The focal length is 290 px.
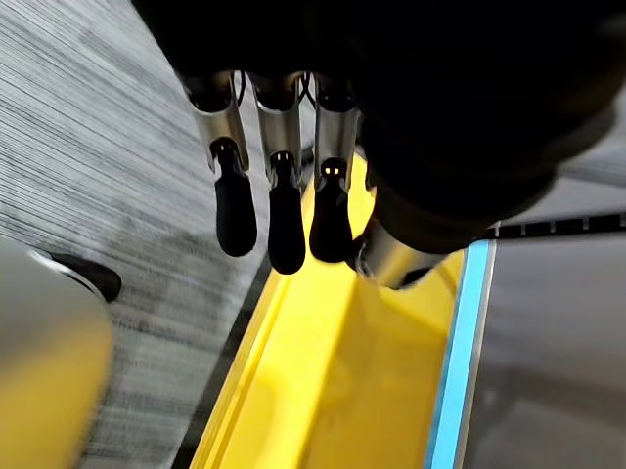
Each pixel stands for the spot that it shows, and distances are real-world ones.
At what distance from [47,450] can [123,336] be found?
50.0cm

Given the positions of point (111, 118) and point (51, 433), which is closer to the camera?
point (51, 433)

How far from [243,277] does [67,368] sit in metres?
0.539

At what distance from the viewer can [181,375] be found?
0.573 meters

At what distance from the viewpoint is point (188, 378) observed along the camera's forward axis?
57.9cm

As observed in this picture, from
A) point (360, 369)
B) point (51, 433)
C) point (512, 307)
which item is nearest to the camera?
point (51, 433)

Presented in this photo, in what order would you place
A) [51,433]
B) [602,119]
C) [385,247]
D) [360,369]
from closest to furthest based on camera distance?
1. [602,119]
2. [385,247]
3. [51,433]
4. [360,369]

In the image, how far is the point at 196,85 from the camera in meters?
0.100

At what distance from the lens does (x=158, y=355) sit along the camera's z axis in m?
0.559

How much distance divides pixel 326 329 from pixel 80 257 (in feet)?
1.478

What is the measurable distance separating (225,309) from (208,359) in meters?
0.102

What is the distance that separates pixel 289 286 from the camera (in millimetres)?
476

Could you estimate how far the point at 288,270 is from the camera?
0.137 metres

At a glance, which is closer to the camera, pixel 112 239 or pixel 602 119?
pixel 602 119

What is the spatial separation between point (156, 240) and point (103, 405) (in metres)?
0.295

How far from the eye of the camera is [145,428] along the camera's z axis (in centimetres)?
52.9

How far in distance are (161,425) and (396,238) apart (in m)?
0.649

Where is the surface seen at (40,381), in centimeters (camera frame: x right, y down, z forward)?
(-11.3, 5.6, 11.8)

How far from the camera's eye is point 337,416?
1.631ft

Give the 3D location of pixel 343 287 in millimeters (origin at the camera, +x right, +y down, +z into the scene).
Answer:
(39, 80, 534)

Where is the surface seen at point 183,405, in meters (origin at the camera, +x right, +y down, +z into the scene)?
(-0.266, 0.309, 0.568)

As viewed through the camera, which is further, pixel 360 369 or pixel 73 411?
pixel 360 369

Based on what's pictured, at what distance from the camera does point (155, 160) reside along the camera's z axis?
1.962ft
